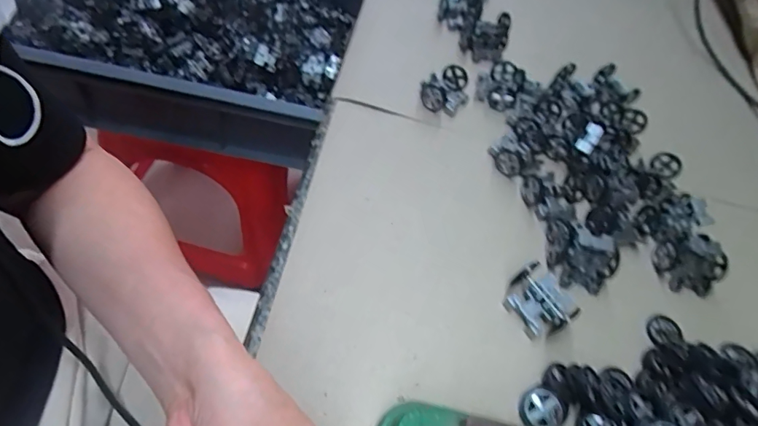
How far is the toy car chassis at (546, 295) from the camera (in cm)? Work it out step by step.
Edge pixels: (517, 273), (562, 329)
True size ≈ 5.3 cm
Apparent size = √((562 - 517)² + (329 - 273)²) = 72 px
Focal length ≈ 460 px
Distance = focal length × true size / apparent size = 460 × 5.3 / 72 = 33.9 cm
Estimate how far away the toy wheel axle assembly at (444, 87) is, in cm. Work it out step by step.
Edge pixels: (451, 64), (451, 117)
True size ≈ 5.2 cm
Apparent size = 117 - 64 = 53 px
Distance = focal length × true size / apparent size = 460 × 5.2 / 53 = 45.1 cm
